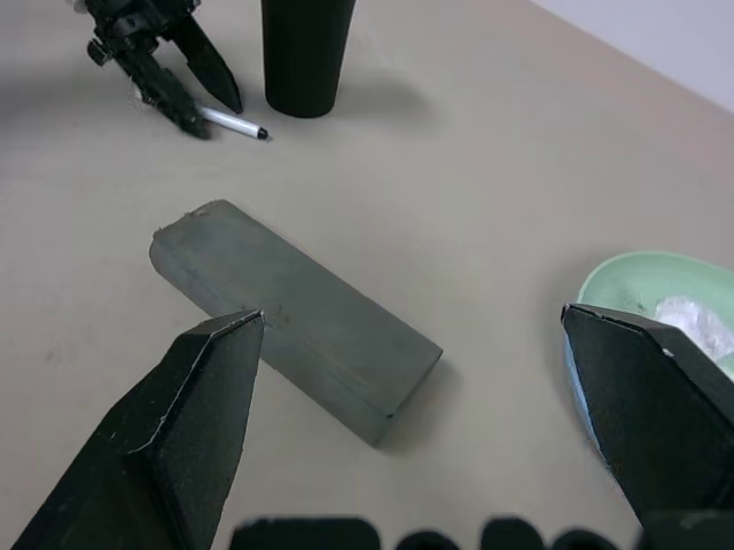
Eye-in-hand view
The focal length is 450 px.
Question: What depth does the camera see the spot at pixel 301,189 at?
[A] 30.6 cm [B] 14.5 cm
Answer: [A]

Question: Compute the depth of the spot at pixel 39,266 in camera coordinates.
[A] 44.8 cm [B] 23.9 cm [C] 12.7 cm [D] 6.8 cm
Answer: [B]

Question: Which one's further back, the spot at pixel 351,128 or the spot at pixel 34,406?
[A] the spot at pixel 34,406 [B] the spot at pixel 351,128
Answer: [B]

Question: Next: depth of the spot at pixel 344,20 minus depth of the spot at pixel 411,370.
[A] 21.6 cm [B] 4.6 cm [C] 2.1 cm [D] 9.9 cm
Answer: [D]

